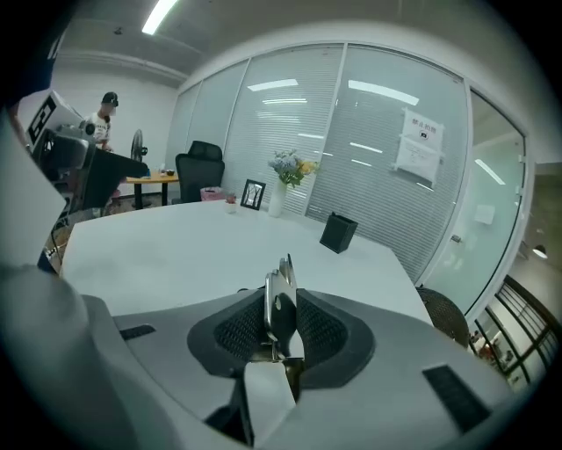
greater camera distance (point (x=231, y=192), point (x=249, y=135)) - Point (x=231, y=192)
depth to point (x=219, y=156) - 1.18 m
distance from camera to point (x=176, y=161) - 0.94 m
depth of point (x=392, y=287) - 0.31 m
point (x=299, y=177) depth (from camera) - 0.57 m
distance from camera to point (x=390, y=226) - 0.78 m
